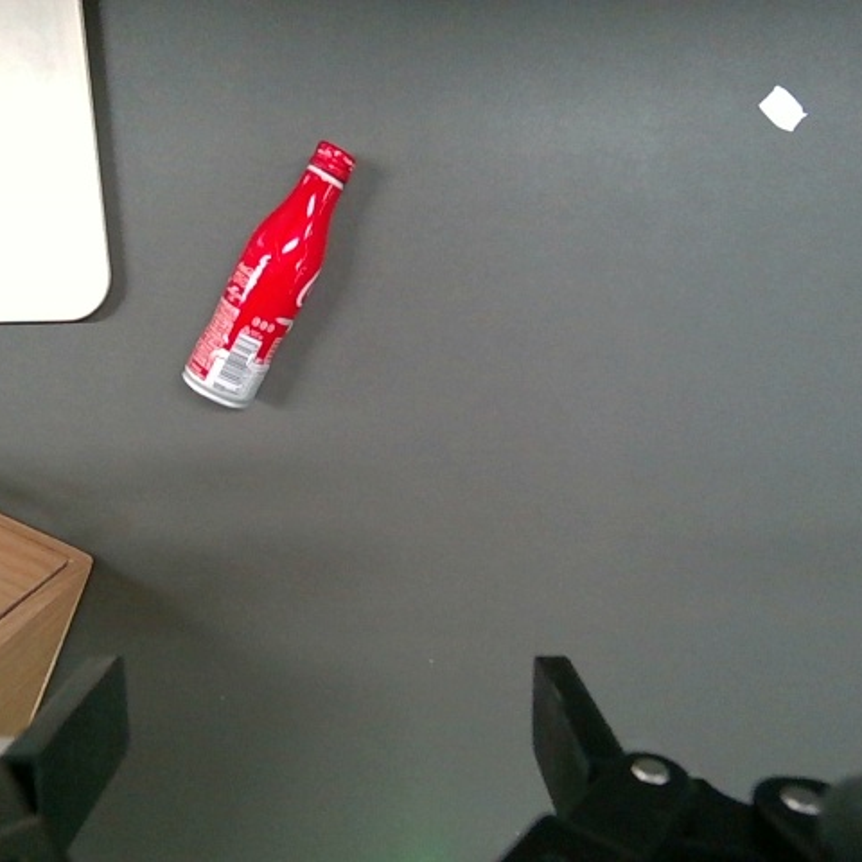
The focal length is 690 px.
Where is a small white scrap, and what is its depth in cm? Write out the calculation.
Pixel: (783, 108)
Endpoints: (767, 94), (797, 125)
Size in the image = √((797 - 767)² + (125 - 94)²) = 43 px
Actual size ≈ 2.9 cm
Depth = focal length × actual size / size in the image = 690 × 2.9 / 43 = 46.5 cm
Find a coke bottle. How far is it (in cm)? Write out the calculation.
Pixel: (264, 299)
Endpoints: (211, 399), (339, 148)
Size in the image = √((339 - 211)² + (399 - 148)²) = 282 px
Actual size ≈ 18.6 cm
Depth = focal length × actual size / size in the image = 690 × 18.6 / 282 = 45.5 cm
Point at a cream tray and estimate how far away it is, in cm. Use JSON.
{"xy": [0, 236], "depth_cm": 50.5}
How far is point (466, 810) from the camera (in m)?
0.596
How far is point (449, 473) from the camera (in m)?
0.527
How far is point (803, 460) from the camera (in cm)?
51.0
